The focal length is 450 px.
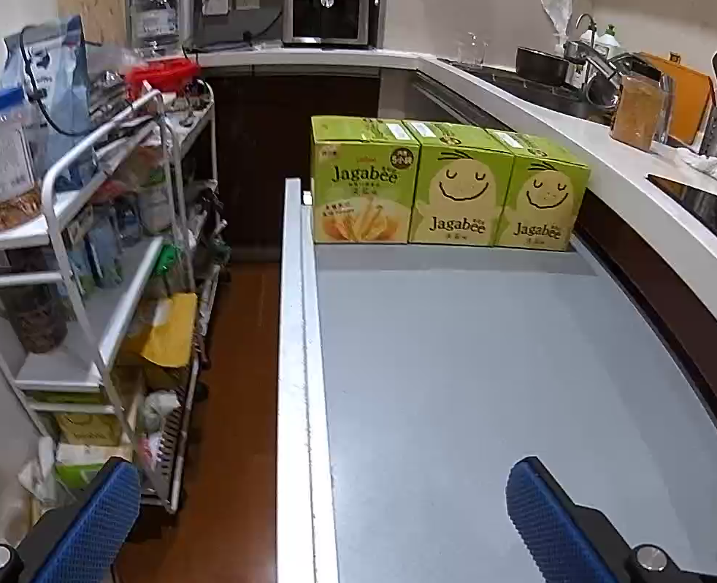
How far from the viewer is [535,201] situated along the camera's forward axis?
47.2cm

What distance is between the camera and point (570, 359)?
360 mm

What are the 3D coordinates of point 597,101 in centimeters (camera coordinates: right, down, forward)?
(69.8, -56.5, 109.1)

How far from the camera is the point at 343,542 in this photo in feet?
0.725

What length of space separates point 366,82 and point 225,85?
44.9 cm

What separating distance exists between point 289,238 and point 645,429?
374mm

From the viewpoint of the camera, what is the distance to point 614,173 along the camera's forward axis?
0.442 metres

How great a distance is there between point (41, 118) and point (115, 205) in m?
0.374

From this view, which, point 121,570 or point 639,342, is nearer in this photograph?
point 639,342

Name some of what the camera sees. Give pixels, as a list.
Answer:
- white wire rack (92, 275)

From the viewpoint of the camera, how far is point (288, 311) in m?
0.353

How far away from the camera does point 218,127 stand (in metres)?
1.387

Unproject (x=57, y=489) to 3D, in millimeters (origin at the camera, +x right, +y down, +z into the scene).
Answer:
(-500, 319, 568)

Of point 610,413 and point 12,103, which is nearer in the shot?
point 610,413

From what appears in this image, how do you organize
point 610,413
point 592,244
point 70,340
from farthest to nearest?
point 70,340
point 592,244
point 610,413

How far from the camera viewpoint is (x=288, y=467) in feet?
0.783

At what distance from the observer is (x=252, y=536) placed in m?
0.870

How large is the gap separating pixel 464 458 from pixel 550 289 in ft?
0.811
